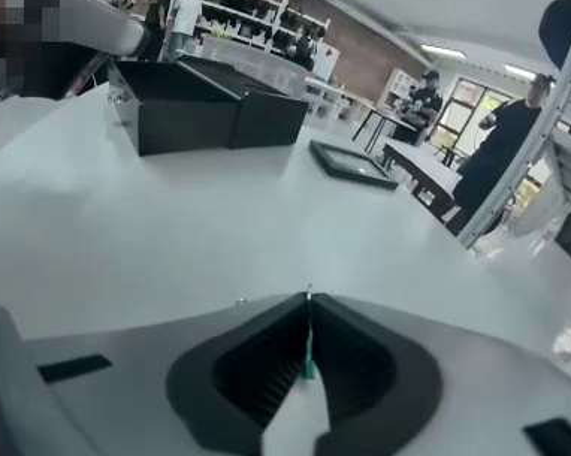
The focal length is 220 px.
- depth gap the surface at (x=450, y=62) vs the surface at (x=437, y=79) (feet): 3.8
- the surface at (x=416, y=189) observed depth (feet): 5.5
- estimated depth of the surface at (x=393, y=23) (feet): 11.4
